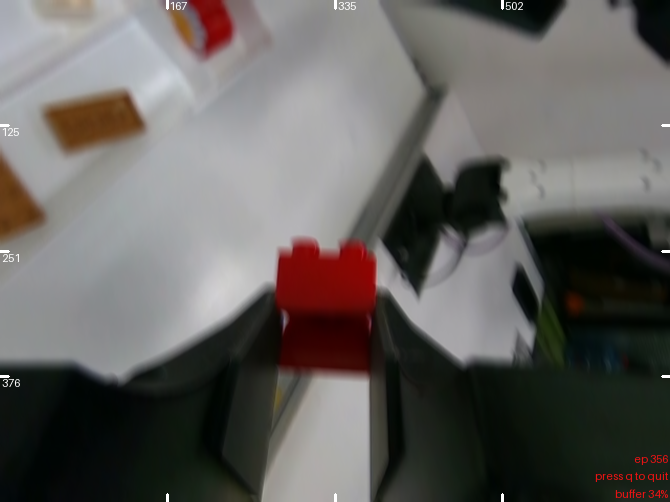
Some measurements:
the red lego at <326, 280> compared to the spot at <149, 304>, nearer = The red lego at <326, 280>
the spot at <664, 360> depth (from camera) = 148.0 inches
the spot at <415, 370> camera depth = 3.0 inches
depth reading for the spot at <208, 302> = 14.8 inches
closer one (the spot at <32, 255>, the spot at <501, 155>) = The spot at <32, 255>
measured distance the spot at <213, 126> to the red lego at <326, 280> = 12.5 inches
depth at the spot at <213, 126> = 15.5 inches
